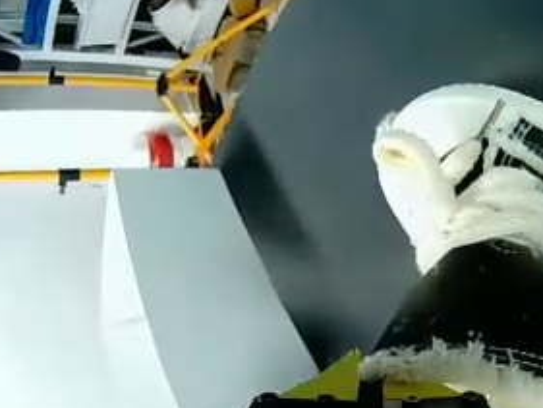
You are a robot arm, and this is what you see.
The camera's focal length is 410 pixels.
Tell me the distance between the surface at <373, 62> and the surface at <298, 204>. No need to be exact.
approx. 0.15 metres

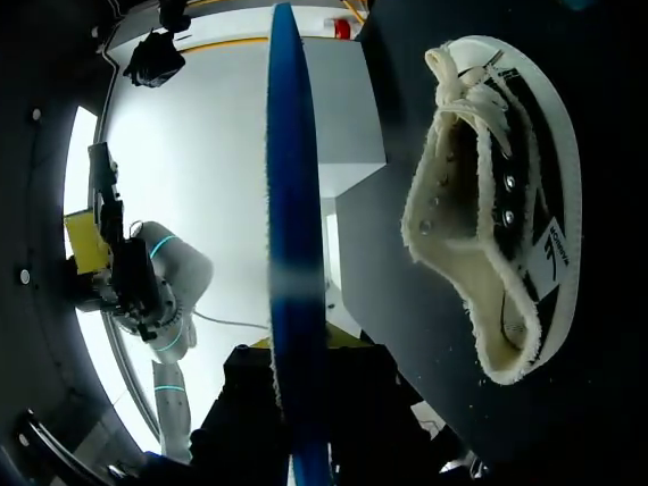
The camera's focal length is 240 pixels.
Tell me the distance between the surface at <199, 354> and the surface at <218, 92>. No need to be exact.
approx. 2.00 metres

